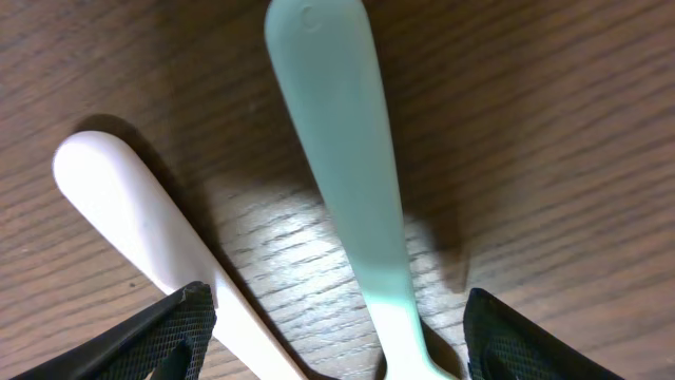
> Report the depth value at the spot at pixel (x=431, y=29). Round it.
8 cm
> So which is further, the spot at pixel (x=361, y=42) or the spot at pixel (x=423, y=233)?
The spot at pixel (x=423, y=233)
> Range to the spot at pixel (x=671, y=117)? Round it.
8 cm
> What's the z-distance of the spot at pixel (x=304, y=52) from the camera? Round it.
7 cm
> Give me the range from the camera to the spot at pixel (x=640, y=106). Round it.
8 cm
> Estimate the true distance between the spot at pixel (x=640, y=106) and the spot at pixel (x=177, y=277). Round it.
13 cm
> Camera distance of the spot at pixel (x=177, y=277)? Round it.
10 cm
> need distance the spot at pixel (x=361, y=42) to the spot at pixel (x=431, y=29)
Round it.
2 cm
